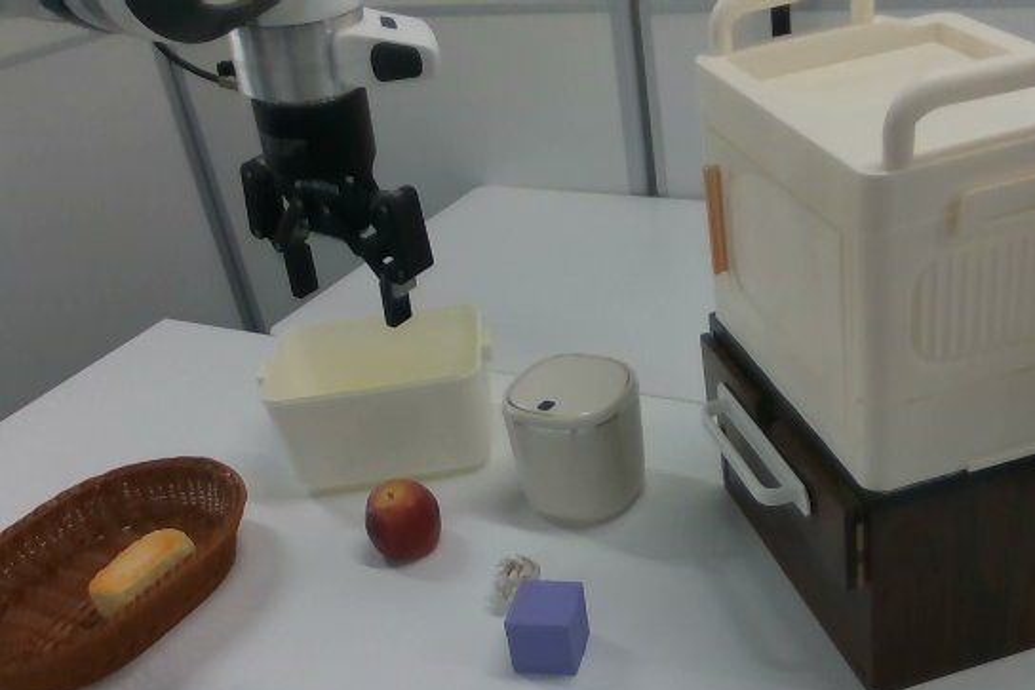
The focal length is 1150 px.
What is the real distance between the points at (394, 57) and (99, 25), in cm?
17.2
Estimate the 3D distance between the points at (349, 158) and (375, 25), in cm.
8.6
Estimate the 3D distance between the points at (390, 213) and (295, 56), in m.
0.11
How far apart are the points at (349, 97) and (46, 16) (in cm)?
18.1
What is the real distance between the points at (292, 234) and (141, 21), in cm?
22.1
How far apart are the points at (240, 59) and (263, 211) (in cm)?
14.0
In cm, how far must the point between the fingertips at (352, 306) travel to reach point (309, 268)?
4.8
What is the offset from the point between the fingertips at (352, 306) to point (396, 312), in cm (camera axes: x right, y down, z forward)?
3.9, 0.8, -3.4
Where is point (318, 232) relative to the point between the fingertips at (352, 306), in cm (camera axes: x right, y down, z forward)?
-1.5, -4.7, -4.2
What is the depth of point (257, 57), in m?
0.71
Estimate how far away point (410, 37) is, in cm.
73.2
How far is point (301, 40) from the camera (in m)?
0.70
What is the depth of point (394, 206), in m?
0.77
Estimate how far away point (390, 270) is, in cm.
80.2
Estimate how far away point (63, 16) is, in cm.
66.5
